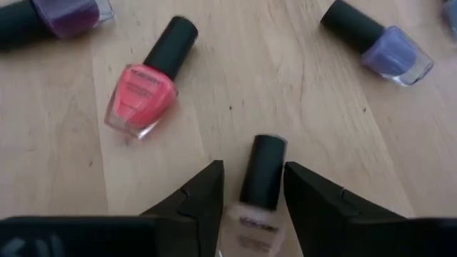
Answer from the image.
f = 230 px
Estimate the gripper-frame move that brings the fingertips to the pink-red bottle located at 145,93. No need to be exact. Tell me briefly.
I'd say 2 inches to the left, 1 inch up and 0 inches forward.
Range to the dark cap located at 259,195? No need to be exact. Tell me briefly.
I'd estimate 4 inches.
